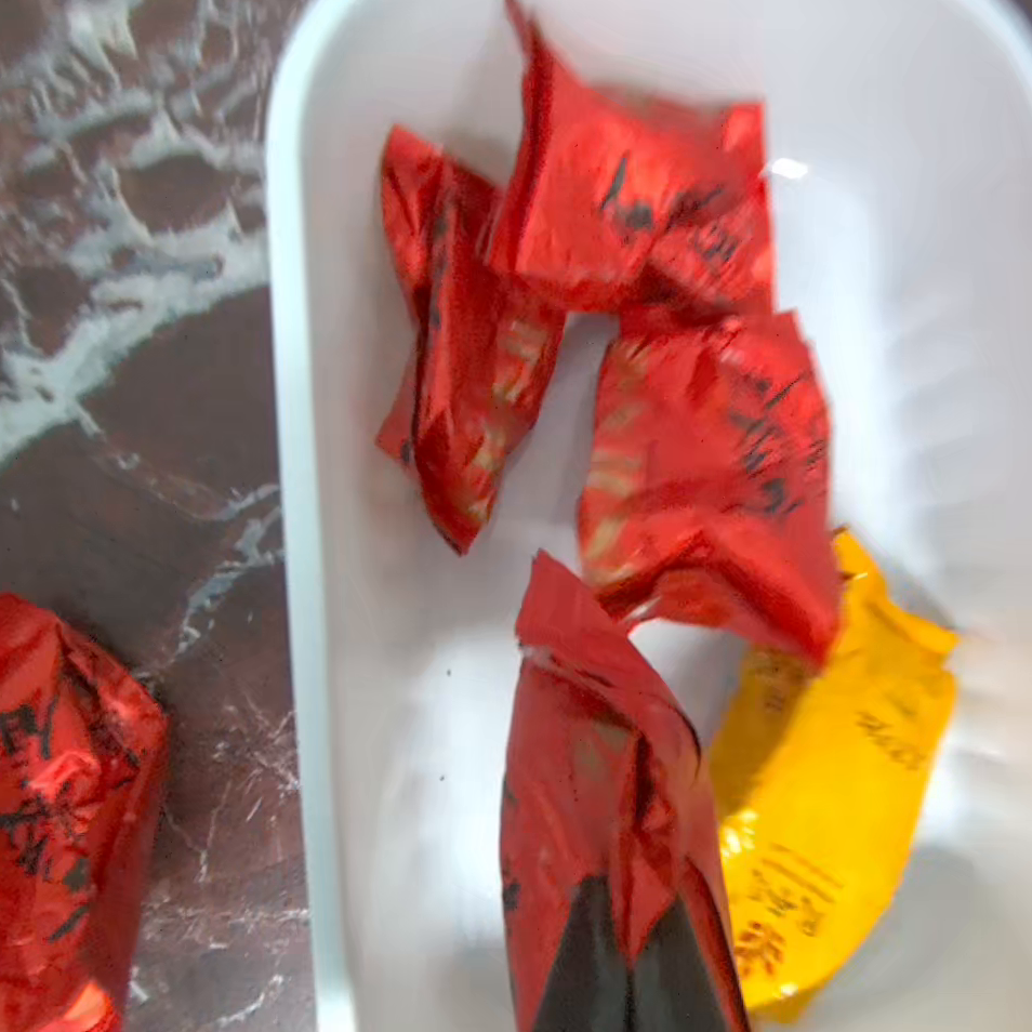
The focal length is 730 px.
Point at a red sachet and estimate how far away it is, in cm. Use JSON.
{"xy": [463, 417], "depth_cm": 14.7}
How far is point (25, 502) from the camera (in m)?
0.173
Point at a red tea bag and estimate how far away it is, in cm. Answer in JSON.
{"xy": [708, 542], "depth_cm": 14.4}
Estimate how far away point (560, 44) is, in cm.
15.6
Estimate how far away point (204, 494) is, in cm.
18.1
